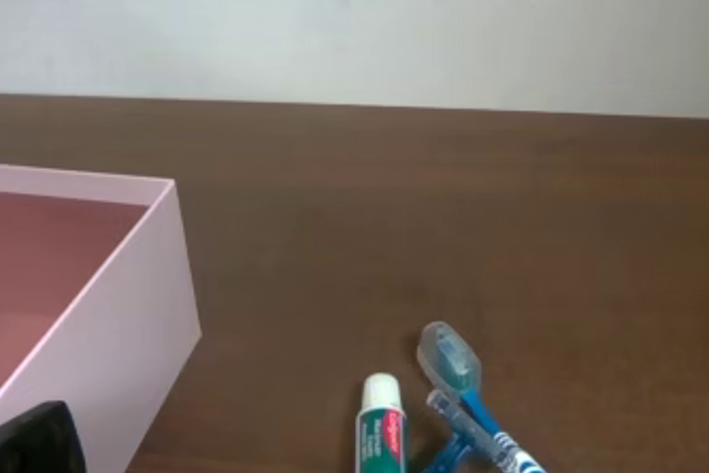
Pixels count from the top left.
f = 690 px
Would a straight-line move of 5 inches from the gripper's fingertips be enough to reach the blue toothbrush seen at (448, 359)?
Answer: no
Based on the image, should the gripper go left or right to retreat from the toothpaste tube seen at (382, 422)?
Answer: right
